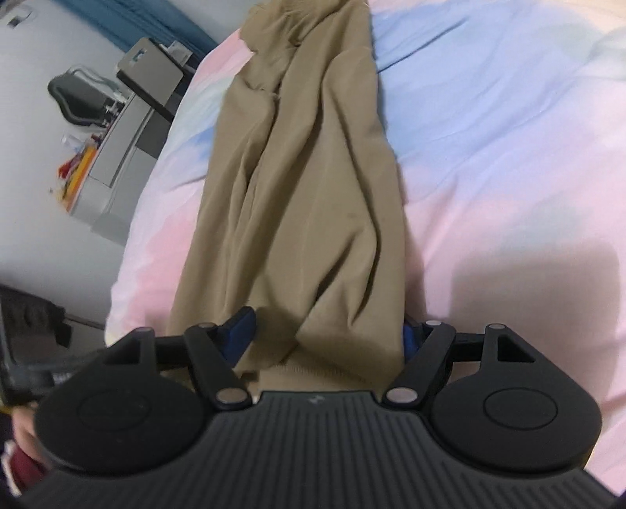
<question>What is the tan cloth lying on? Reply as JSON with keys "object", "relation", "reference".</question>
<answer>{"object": "tan cloth", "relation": "on", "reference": "pastel bedding"}</answer>
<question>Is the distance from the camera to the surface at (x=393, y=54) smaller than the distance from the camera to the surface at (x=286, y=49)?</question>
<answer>Yes.</answer>
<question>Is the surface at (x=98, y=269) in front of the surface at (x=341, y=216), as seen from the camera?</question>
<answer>No.</answer>
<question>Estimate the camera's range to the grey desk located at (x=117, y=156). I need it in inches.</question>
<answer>Approx. 41.6 inches.</answer>
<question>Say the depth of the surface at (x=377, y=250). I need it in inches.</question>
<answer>Approx. 6.1 inches.</answer>
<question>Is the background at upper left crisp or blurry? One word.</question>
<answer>Blurry</answer>
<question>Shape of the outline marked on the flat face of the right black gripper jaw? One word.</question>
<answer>Oval</answer>
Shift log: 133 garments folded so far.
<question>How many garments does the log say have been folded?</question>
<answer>133 garments</answer>
